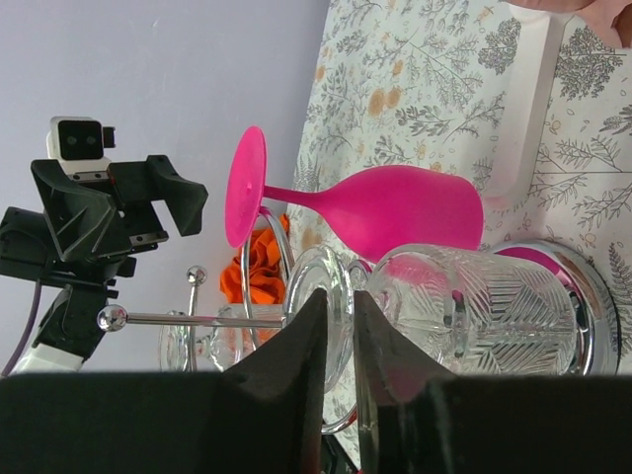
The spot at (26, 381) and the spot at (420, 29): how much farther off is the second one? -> 48.5 cm
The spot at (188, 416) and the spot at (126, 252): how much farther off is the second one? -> 38.9 cm
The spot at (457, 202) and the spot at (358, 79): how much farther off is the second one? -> 34.4 cm
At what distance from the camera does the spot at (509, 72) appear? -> 38.8 cm
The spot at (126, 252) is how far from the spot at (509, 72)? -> 40.0 cm
